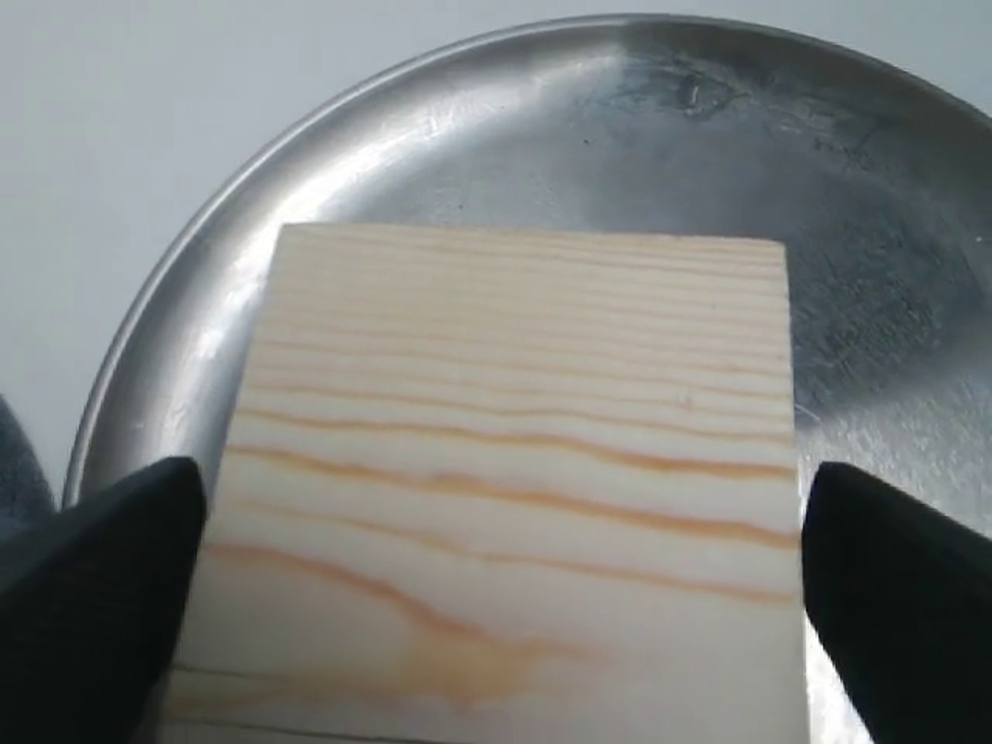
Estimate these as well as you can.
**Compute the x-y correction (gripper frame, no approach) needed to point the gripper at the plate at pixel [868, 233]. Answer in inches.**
The gripper should go 4.0 in to the right and 1.1 in up.

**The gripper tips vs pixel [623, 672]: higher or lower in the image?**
The gripper tips are higher in the image.

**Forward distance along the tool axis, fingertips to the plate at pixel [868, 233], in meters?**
Looks like 0.103 m.

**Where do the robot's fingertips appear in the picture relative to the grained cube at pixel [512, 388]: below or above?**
In the picture, the robot's fingertips are below the grained cube at pixel [512, 388].

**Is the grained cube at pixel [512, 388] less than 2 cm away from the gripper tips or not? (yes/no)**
No

